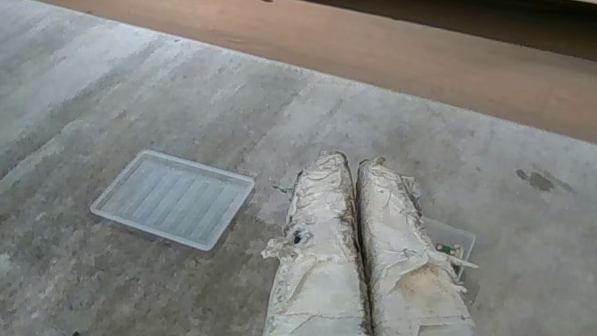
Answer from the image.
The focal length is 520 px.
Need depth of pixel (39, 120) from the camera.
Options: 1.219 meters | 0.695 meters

1.219 meters

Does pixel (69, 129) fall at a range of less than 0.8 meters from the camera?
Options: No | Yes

No

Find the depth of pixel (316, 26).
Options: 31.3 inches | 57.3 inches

57.3 inches

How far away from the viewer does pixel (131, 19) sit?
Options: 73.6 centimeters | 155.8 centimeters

155.8 centimeters

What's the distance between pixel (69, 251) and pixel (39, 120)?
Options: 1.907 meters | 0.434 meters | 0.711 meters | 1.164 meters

0.434 meters

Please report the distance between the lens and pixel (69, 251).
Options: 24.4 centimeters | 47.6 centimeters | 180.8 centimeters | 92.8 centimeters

92.8 centimeters

